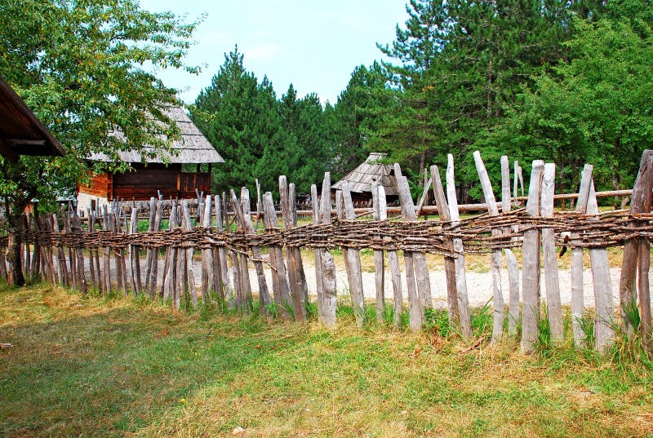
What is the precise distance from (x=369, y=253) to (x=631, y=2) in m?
15.7

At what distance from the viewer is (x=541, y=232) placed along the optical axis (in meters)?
3.85

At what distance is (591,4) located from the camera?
20.2m

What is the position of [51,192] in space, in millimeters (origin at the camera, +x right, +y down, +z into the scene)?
(-4873, -463, 8750)

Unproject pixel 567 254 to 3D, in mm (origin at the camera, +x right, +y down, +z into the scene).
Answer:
(4902, 730, 10023)

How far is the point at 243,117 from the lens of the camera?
2777cm

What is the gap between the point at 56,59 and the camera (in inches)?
333

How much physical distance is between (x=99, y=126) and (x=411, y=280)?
6.47 meters

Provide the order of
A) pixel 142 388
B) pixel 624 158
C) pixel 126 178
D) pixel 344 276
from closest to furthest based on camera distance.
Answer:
pixel 142 388, pixel 344 276, pixel 624 158, pixel 126 178

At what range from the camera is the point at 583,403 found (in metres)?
3.12

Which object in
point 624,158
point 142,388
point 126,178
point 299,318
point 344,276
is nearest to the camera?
point 142,388

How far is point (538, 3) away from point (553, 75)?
3.34 meters

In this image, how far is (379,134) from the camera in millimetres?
24734

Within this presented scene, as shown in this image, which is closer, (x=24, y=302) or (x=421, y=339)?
(x=421, y=339)

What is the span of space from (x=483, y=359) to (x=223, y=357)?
227cm

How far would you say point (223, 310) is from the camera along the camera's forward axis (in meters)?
6.09

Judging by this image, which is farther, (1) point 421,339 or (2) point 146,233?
(2) point 146,233

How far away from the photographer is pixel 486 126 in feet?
68.7

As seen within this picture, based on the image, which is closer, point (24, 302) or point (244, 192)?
point (244, 192)

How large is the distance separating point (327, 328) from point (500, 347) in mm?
1771

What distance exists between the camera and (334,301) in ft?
16.9

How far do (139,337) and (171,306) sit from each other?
1.22m

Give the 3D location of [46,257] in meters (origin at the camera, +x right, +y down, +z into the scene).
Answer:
(-5.02, 0.69, 8.84)
